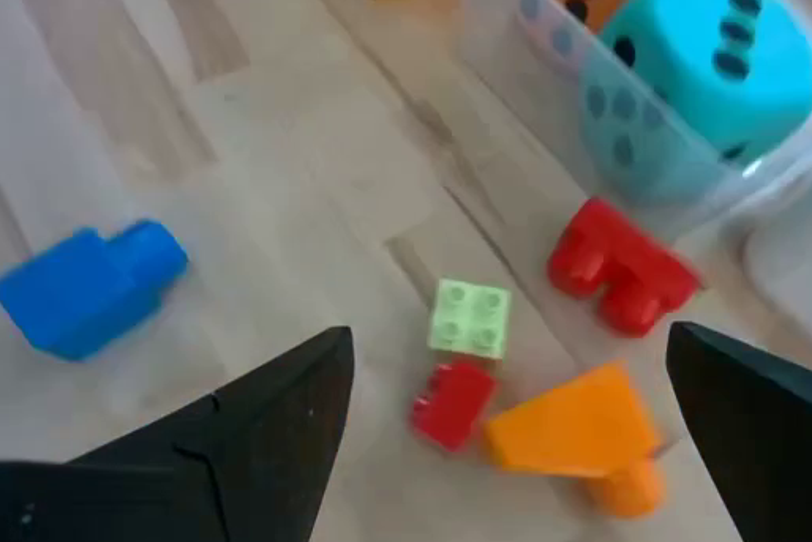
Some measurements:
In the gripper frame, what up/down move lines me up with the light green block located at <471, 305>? Move the gripper 3.9 centimetres down.
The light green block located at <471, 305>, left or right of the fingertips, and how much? Should be 1.3 centimetres to the left.
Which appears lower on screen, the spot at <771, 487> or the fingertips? The spot at <771, 487> is lower in the photo.
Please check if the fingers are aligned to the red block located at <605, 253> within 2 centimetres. no
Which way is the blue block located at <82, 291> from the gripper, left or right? For the blue block located at <82, 291>, it's left.
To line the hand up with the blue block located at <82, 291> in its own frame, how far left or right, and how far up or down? It's 15.7 centimetres to the left and 2.0 centimetres down.
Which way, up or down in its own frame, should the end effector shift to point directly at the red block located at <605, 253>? For pointing at the red block located at <605, 253>, the required vertical shift in the gripper's frame is down.
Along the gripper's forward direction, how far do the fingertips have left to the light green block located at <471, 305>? 10.7 centimetres forward.
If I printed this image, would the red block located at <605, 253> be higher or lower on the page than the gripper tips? The red block located at <605, 253> is higher in the image.
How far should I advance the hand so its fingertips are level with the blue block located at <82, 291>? It's 7.8 centimetres.
